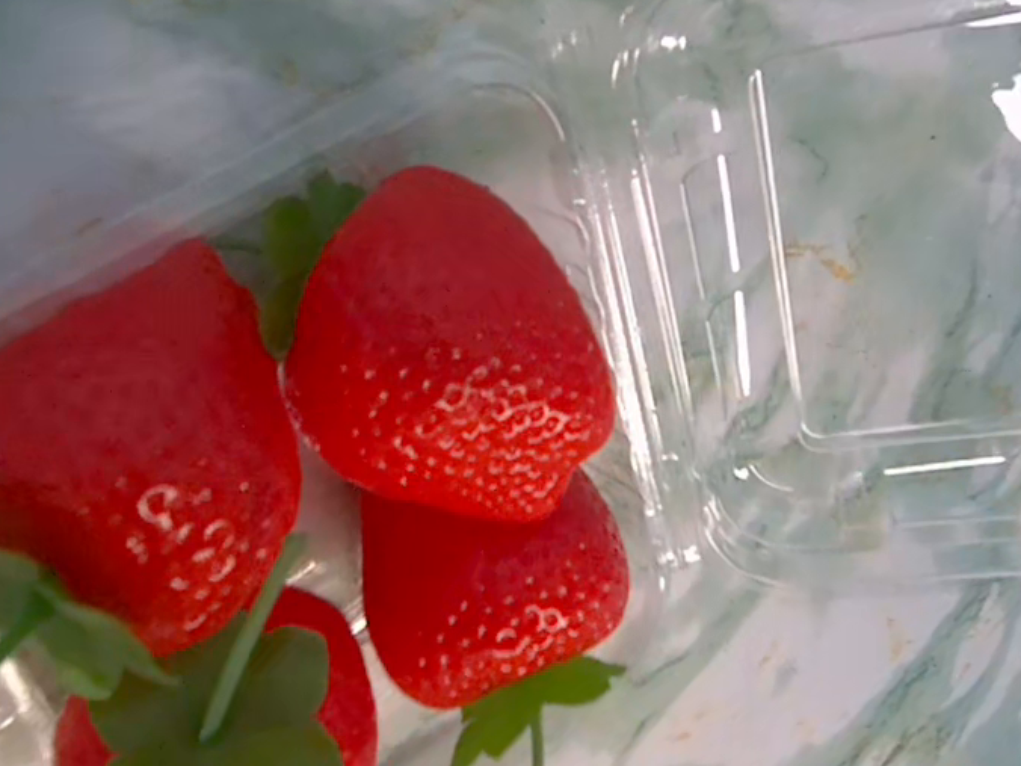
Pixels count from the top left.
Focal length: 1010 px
How much jaw opening does the strawberry @ (447,378) require?
(A) 17 mm (B) 8 mm (C) 38 mm (D) 4 mm
C
